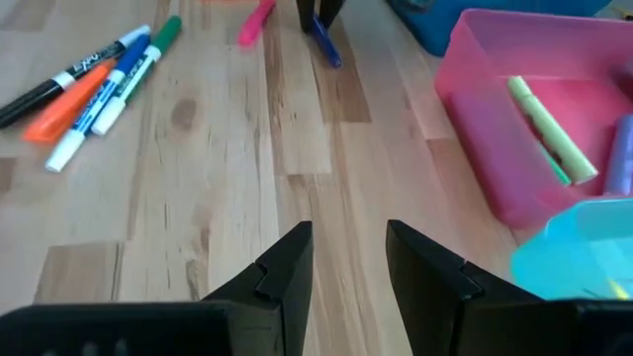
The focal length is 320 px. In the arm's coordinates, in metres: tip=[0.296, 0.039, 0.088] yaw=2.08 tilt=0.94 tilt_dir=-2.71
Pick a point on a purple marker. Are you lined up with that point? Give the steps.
Purple marker: at (618, 181)
Where the gripper would land if lowered vertically: (320, 299)
Gap right in the image: about 0.252 m
Gap up in the image: about 0.102 m
Image right, in the arm's axes = (cos(yaw), sin(yaw)) = (cos(2.08), sin(2.08)) = (-0.487, 0.873)
Image up, in the arm's axes = (-sin(yaw), cos(yaw)) = (-0.873, -0.487)
Move = gap right * image right + gap up * image up = 0.252 * (-0.487, 0.873) + 0.102 * (-0.873, -0.487) = (-0.212, 0.170) m
Goal = tip + move = (0.296, 0.039) + (-0.212, 0.170) = (0.084, 0.209) m
Length of the move = sqrt((-0.212)^2 + 0.170^2) = 0.272 m
Lined up (within 0.02 m)? 0.272 >= 0.02, so no
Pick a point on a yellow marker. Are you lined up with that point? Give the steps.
Yellow marker: at (579, 167)
Where the gripper would land if lowered vertically: (320, 299)
Gap right in the image: about 0.219 m
Gap up in the image: about 0.113 m
Image right, in the arm's axes = (cos(yaw), sin(yaw)) = (cos(2.08), sin(2.08)) = (-0.487, 0.873)
Image up, in the arm's axes = (-sin(yaw), cos(yaw)) = (-0.873, -0.487)
Move = gap right * image right + gap up * image up = 0.219 * (-0.487, 0.873) + 0.113 * (-0.873, -0.487) = (-0.205, 0.136) m
Goal = tip + move = (0.296, 0.039) + (-0.205, 0.136) = (0.091, 0.175) m
Length of the move = sqrt((-0.205)^2 + 0.136^2) = 0.246 m
Lined up (within 0.02 m)? 0.246 >= 0.02, so no
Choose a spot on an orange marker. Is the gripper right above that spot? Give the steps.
Orange marker: at (45, 132)
Where the gripper would land if lowered vertically: (320, 299)
Gap right in the image: about -0.189 m
Gap up in the image: about 0.095 m
Image right, in the arm's axes = (cos(yaw), sin(yaw)) = (cos(2.08), sin(2.08)) = (-0.487, 0.873)
Image up, in the arm's axes = (-sin(yaw), cos(yaw)) = (-0.873, -0.487)
Move = gap right * image right + gap up * image up = -0.189 * (-0.487, 0.873) + 0.095 * (-0.873, -0.487) = (0.009, -0.211) m
Goal = tip + move = (0.296, 0.039) + (0.009, -0.211) = (0.305, -0.172) m
Length of the move = sqrt(0.009^2 + (-0.211)^2) = 0.211 m
Lined up (within 0.02 m)? 0.211 >= 0.02, so no
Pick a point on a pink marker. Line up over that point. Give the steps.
Pink marker: at (251, 29)
Where the gripper would land if lowered vertically: (320, 299)
Gap right in the image: about -0.071 m
Gap up in the image: about 0.238 m
Image right, in the arm's axes = (cos(yaw), sin(yaw)) = (cos(2.08), sin(2.08)) = (-0.487, 0.873)
Image up, in the arm's axes = (-sin(yaw), cos(yaw)) = (-0.873, -0.487)
Move = gap right * image right + gap up * image up = -0.071 * (-0.487, 0.873) + 0.238 * (-0.873, -0.487) = (-0.173, -0.178) m
Goal = tip + move = (0.296, 0.039) + (-0.173, -0.178) = (0.123, -0.139) m
Length of the move = sqrt((-0.173)^2 + (-0.178)^2) = 0.248 m
Lined up before the move (within 0.02 m)? 0.248 >= 0.02, so no
